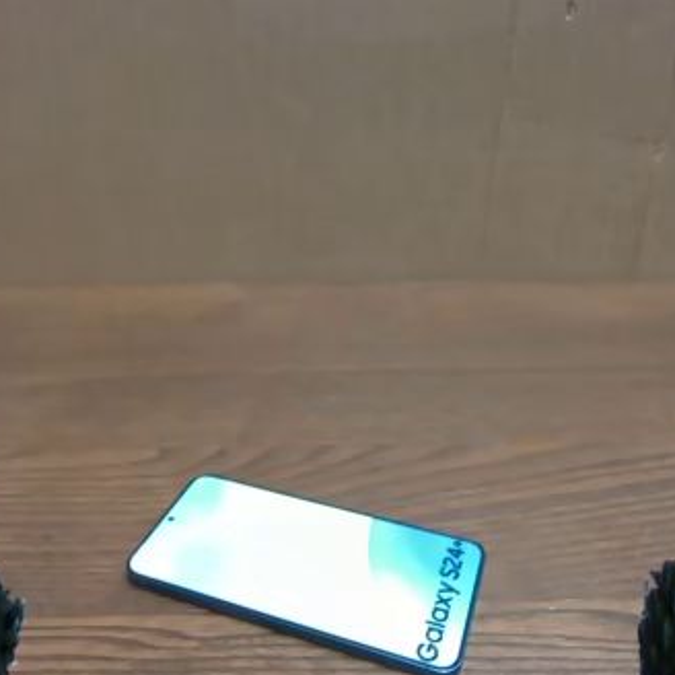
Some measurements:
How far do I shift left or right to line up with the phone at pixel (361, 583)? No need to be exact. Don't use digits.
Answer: Eleven millimetres right
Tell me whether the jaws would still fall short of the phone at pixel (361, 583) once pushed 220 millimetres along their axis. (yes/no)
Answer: No
